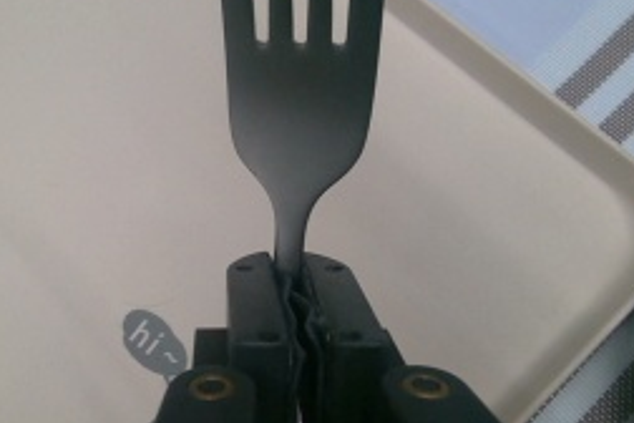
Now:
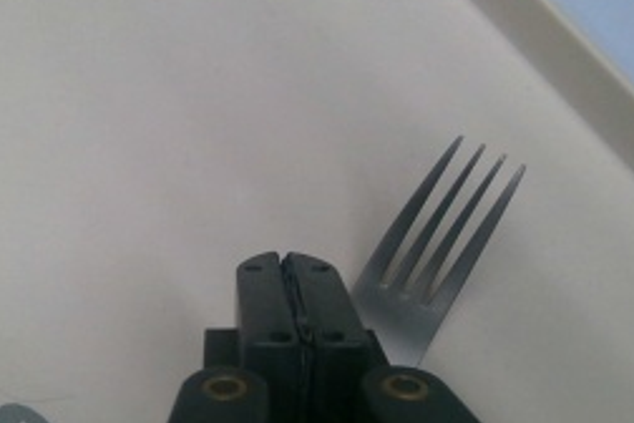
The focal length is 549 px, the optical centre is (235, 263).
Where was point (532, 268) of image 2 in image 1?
[459, 185]
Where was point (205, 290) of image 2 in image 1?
[248, 226]
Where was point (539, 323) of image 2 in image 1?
[468, 219]
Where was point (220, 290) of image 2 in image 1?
[258, 224]
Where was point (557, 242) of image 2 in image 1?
[474, 167]
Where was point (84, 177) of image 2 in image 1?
[162, 166]
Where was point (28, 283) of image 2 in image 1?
[136, 235]
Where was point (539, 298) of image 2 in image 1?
[466, 203]
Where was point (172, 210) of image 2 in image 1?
[221, 179]
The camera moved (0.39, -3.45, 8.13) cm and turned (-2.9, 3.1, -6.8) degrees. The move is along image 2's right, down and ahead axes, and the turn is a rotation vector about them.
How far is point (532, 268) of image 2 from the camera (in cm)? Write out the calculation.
Same point in image 1: (459, 185)
Lens distortion: small
With the camera's turn undone = (459, 185) rotated by (2.9, -3.1, 6.8) degrees = (436, 183)
Disparity in x = 436 − 532 = -96 px
Pixels from centre = 436 − 235 = 201 px
Depth = (focal length × move right − pixels from centre × move ahead) ÷ disparity = (549 × 0.39 − 201 × 8.13) ÷ (-96) = (214.11 − 1634.13) ÷ (-96) = -1420.02 ÷ (-96) = 14.8 cm
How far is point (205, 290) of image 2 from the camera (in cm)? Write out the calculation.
Same point in image 1: (248, 226)
Lens distortion: small
With the camera's turn undone = (248, 226) rotated by (2.9, -3.1, 6.8) degrees = (224, 198)
Disparity in y = 198 − 290 = -92 px
Pixels from centre = 198 − 263 = -65 px
Depth = (focal length × move down − pixels from centre × move ahead) ÷ disparity = (549 × (-3.45) − (-65) × 8.13) ÷ (-92) = (-1894.05 − (-528.45)) ÷ (-92) = -1365.6 ÷ (-92) = 14.8 cm
